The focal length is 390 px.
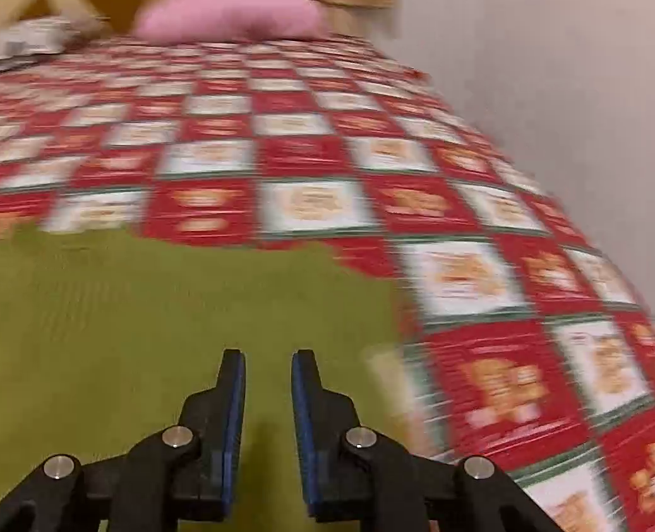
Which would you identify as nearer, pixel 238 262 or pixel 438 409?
pixel 438 409

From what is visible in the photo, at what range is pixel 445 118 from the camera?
0.556m

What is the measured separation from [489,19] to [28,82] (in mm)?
1770

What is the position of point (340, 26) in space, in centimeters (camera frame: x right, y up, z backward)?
(8.2, 93.2, -132.0)

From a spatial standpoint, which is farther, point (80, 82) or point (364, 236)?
point (80, 82)

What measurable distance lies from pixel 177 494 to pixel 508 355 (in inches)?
7.66

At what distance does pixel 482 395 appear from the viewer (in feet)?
0.595

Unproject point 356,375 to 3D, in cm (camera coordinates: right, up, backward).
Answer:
(1.5, -5.1, -17.9)

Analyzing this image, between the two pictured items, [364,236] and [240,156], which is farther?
[240,156]

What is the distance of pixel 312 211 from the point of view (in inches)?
11.58

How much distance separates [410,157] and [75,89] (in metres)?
0.604

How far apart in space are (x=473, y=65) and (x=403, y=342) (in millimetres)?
1800

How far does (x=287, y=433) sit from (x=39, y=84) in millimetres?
924

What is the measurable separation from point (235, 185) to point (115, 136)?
20.0 cm

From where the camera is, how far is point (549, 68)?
1.172m

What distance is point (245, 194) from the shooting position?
307 millimetres

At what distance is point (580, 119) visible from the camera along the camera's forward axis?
1103 millimetres

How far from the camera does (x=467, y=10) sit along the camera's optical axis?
54.70 inches

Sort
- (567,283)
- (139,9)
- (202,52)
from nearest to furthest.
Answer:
(567,283) < (202,52) < (139,9)

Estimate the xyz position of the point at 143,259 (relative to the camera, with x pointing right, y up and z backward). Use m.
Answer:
(-0.115, 0.004, -0.226)

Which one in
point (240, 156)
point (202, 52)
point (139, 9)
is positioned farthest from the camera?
point (139, 9)

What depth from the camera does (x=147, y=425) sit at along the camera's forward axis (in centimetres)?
14.4

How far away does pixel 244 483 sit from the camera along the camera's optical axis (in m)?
0.131
